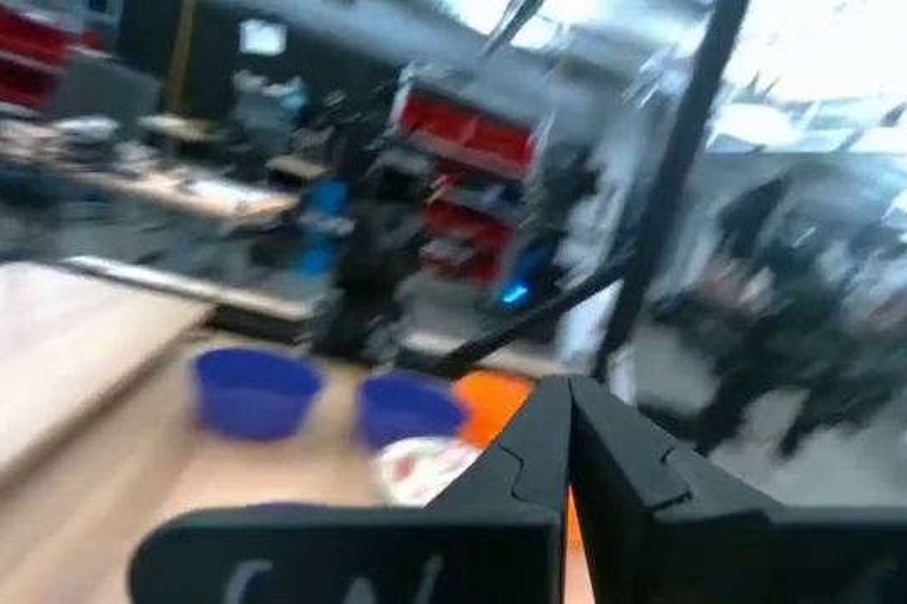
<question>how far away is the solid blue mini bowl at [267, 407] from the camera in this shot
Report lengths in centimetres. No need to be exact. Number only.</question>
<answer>48</answer>
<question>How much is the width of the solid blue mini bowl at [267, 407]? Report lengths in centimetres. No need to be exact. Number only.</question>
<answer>11</answer>
